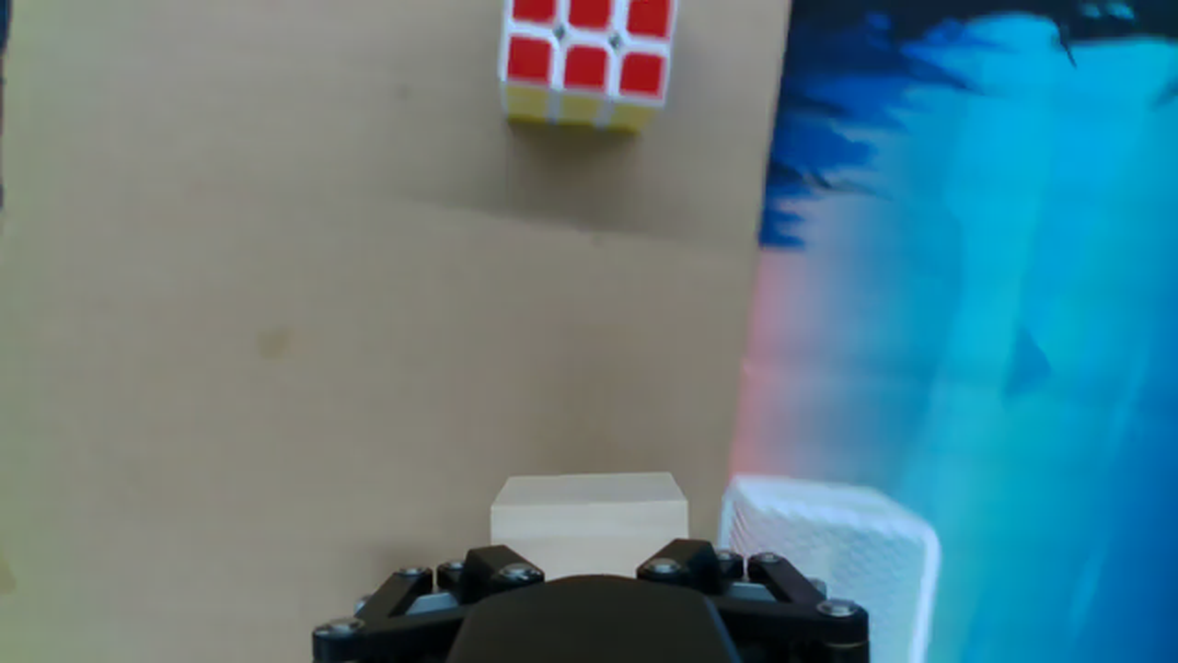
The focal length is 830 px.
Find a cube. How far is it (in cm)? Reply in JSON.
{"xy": [586, 46], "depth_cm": 27.3}
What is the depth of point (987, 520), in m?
0.364
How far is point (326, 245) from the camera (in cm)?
32.4
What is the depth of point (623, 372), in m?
0.339
